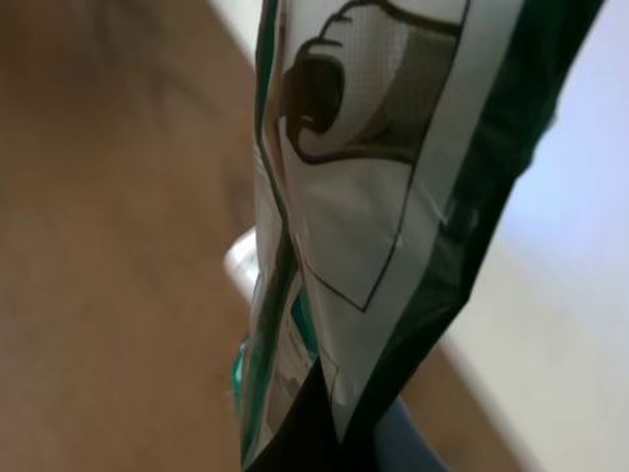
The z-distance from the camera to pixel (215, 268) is 35.4 centimeters.
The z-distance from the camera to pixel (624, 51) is 24.3 centimeters.
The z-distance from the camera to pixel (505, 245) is 36.1 centimeters.
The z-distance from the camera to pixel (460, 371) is 46.7 centimeters.
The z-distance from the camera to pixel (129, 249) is 32.3 centimeters.
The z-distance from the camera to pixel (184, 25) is 40.7 centimeters.
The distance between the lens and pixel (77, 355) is 28.7 centimeters.
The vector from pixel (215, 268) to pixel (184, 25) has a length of 23.5 centimeters.
